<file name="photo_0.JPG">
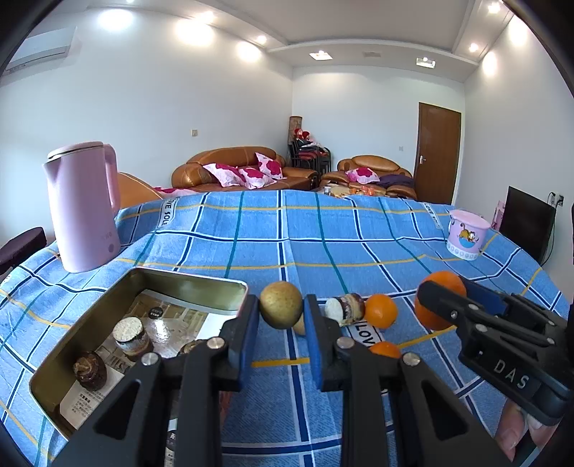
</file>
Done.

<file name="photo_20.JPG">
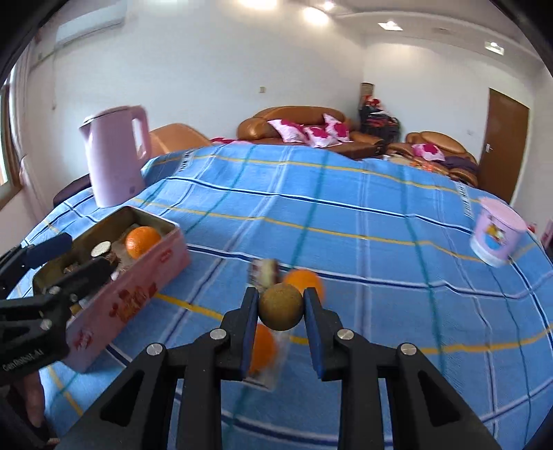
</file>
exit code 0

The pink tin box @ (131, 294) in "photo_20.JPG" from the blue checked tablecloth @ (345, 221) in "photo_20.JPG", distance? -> 28.6 cm
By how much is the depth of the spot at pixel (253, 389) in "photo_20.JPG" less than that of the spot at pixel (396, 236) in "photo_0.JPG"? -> 28.8 cm
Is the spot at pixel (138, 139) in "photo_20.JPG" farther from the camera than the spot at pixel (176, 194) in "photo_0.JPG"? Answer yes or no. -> no
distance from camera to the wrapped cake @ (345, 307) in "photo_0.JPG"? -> 20.2 cm
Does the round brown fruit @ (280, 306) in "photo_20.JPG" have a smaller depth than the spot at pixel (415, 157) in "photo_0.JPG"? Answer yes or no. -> yes
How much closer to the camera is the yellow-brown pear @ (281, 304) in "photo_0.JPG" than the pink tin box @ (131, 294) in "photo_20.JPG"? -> 5.0 cm
